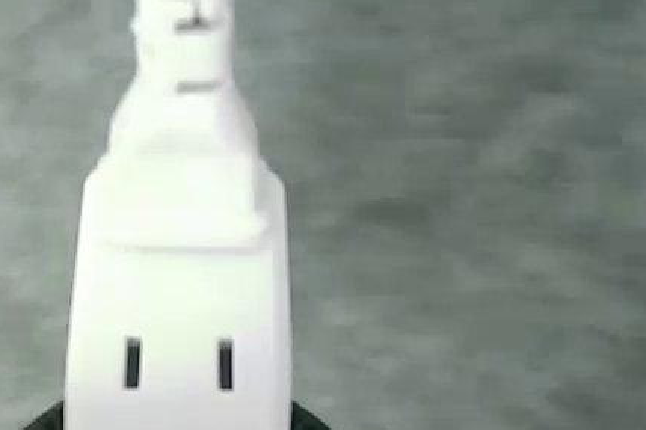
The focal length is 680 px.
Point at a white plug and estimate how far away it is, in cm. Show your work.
Position in the image: (178, 340)
Edge pixels: (77, 255), (287, 255)
Span in the image = 287 - 77 = 210 px
Physical span ≈ 3.1 cm
Depth = focal length * physical span / span in the image = 680 * 3.1 / 210 = 10.0 cm
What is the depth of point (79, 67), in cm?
18.9
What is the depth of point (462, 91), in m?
0.183
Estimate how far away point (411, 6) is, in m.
0.182
